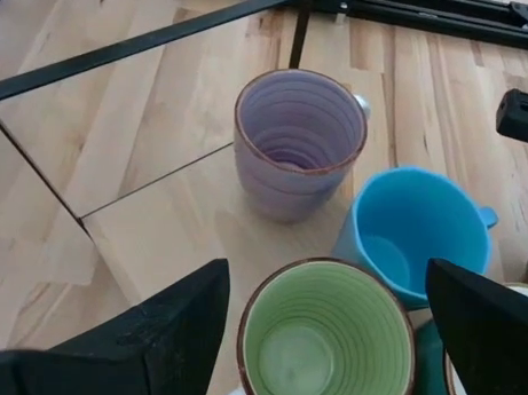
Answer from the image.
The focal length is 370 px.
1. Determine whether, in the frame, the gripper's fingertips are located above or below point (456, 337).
above
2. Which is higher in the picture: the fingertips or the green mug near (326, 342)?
the fingertips
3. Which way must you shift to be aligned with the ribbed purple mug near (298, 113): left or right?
left
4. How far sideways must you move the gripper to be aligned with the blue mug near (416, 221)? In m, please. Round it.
0.08 m right
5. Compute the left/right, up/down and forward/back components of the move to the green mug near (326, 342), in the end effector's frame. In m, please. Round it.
0.01 m right / 0.13 m down / 0.13 m forward
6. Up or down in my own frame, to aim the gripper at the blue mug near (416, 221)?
down
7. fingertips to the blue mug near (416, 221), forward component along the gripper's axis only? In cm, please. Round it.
approximately 16 cm
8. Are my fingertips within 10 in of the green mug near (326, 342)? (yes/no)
yes
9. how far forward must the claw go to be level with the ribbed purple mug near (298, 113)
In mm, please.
approximately 199 mm
